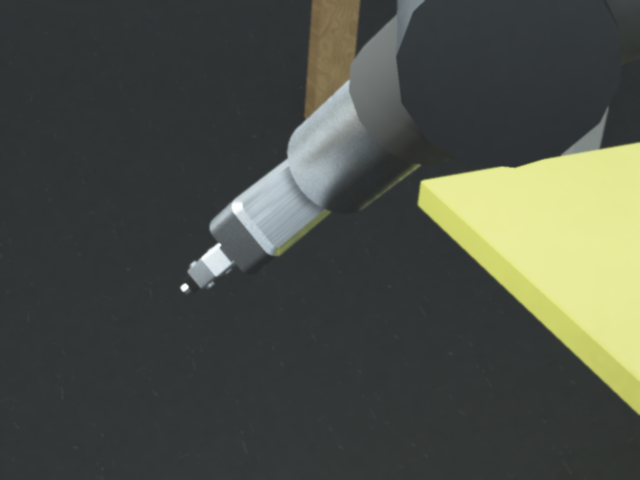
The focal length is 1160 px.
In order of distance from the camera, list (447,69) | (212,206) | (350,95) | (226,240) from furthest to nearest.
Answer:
(212,206), (226,240), (350,95), (447,69)

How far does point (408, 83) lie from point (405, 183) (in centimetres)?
193.4

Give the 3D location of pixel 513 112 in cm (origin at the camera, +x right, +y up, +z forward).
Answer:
(7.8, 5.1, 46.6)

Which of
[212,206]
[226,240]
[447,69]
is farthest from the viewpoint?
[212,206]

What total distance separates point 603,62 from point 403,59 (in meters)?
0.078

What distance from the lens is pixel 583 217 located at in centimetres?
108.0

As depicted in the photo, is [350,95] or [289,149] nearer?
[350,95]

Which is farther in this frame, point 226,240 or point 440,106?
point 226,240

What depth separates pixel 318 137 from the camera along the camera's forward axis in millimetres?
569

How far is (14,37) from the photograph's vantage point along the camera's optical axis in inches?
114.61

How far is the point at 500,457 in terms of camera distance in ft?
5.532

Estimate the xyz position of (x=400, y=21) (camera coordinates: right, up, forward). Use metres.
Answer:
(0.033, 0.090, 0.478)

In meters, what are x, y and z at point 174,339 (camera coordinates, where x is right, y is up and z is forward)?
(-0.236, -0.161, 1.876)

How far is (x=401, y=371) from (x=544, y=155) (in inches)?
54.84

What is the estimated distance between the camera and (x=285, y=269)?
81.82 inches

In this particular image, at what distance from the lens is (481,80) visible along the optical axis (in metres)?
0.459

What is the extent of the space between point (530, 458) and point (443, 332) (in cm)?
32.0

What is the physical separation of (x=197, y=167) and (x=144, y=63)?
55.3 cm

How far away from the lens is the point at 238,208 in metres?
0.572

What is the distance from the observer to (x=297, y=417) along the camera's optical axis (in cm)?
173.1

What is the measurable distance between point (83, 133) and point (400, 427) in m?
1.106

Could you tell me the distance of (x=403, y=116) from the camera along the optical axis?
513 mm
